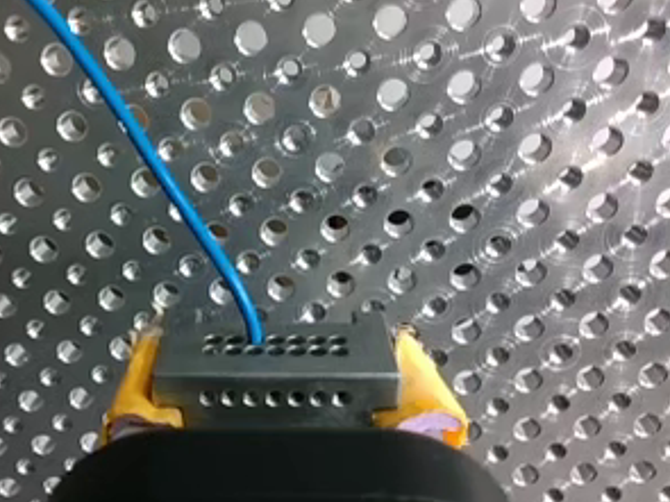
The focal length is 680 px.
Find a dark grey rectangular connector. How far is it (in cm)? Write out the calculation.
Pixel: (310, 380)
Opposite edges: (155, 382), (395, 370)
Size in pixels = √((395 − 155)² + (382 − 370)²) = 240 px
Real size ≈ 4.4 cm
Distance = focal length × real size / size in pixels = 680 × 4.4 / 240 = 12.5 cm
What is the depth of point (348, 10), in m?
0.195
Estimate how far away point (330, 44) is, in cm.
19.9
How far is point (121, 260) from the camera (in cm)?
23.3
